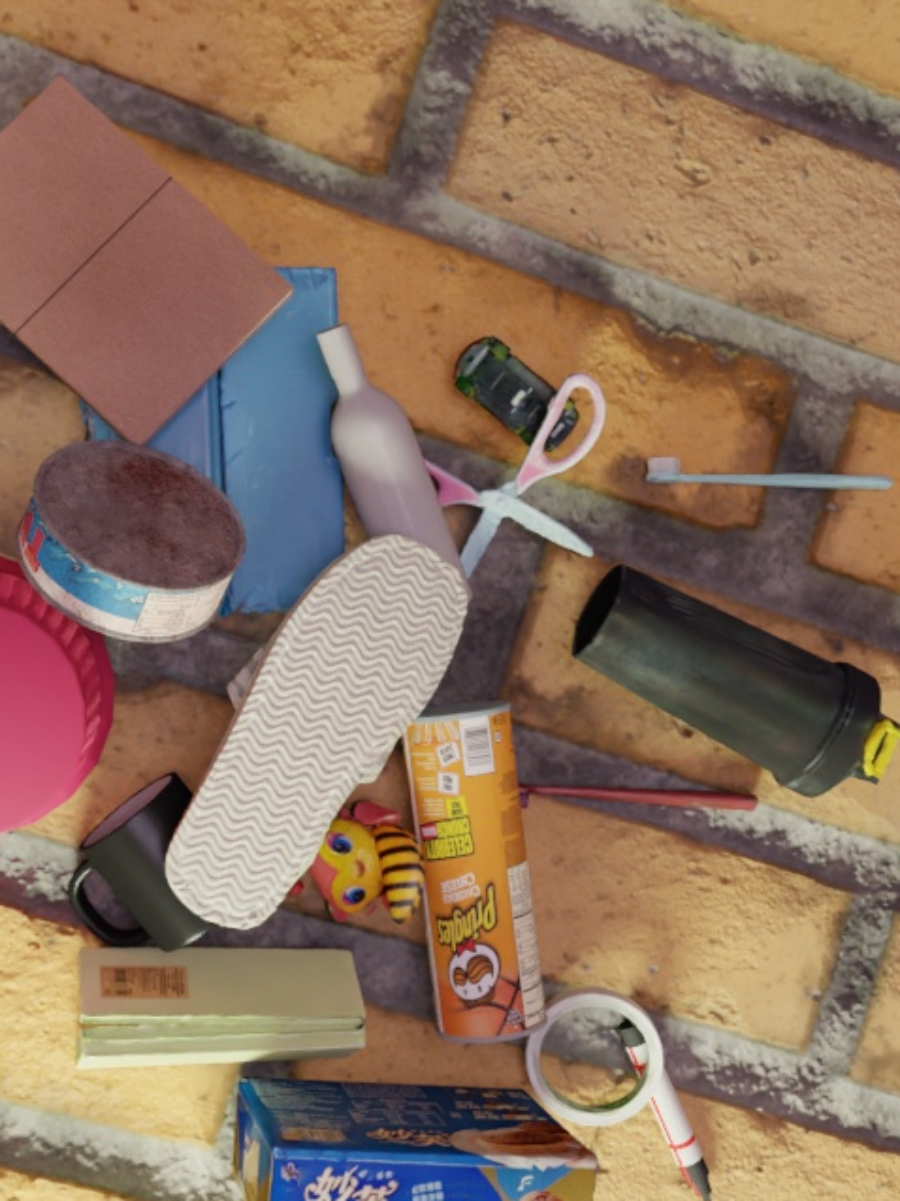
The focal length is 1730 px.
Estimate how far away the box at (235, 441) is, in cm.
111.0
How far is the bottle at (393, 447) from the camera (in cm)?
111.8
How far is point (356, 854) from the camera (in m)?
1.11
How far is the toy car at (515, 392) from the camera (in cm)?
115.1
